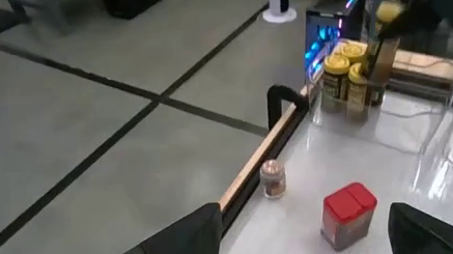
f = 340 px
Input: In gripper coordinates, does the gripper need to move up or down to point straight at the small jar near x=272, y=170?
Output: Move down.
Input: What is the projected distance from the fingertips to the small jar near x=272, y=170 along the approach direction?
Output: Approx. 0.396m.
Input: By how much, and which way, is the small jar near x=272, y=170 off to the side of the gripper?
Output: It comes to 0.021m to the left.
